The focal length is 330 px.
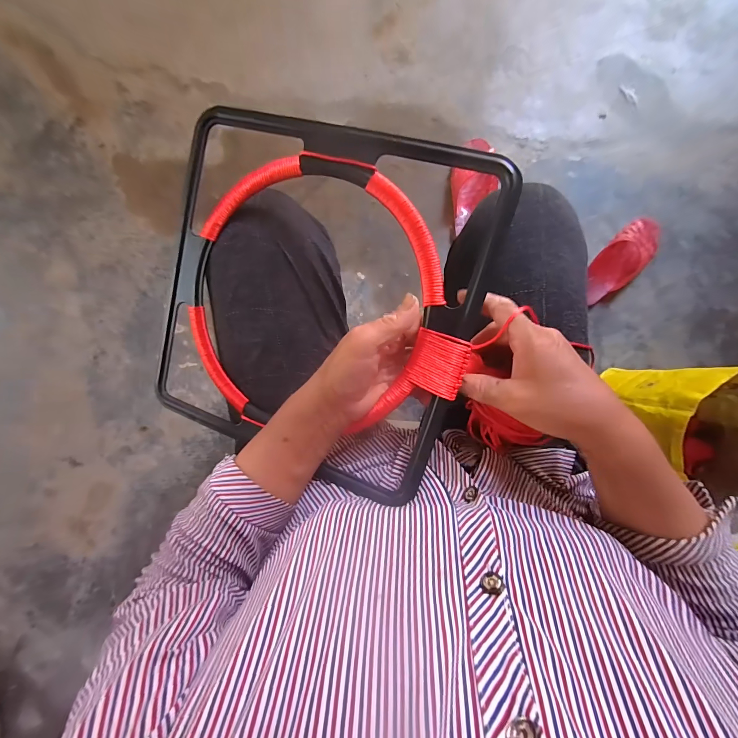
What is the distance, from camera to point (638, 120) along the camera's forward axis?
72.1 cm

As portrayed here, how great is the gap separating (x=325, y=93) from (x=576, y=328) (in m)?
0.793

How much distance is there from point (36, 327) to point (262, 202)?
2.556ft

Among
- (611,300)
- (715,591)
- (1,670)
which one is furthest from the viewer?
(1,670)

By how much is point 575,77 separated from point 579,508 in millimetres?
917

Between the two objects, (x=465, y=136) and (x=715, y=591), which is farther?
(x=465, y=136)

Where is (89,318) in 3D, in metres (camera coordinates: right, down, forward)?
(-0.661, -0.119, 0.781)

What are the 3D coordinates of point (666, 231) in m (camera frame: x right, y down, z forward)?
(0.647, -0.299, 0.719)

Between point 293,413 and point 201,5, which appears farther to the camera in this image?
point 201,5

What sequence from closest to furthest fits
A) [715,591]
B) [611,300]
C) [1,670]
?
1. [715,591]
2. [611,300]
3. [1,670]

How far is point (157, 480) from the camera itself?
0.787 meters

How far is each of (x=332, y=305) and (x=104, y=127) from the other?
855mm

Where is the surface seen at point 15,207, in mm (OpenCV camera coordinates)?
(-805, -367, 752)

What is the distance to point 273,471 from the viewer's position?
290 mm

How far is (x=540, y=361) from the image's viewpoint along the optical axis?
0.255 metres

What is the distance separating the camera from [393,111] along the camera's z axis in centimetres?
76.0

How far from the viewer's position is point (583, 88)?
2.418ft

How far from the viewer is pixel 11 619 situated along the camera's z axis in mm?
822

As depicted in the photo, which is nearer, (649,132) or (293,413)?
(293,413)

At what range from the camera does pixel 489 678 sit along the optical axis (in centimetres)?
17.2

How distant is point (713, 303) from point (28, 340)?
1517 millimetres

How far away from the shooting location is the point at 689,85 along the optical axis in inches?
27.89

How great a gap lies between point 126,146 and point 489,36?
864 millimetres
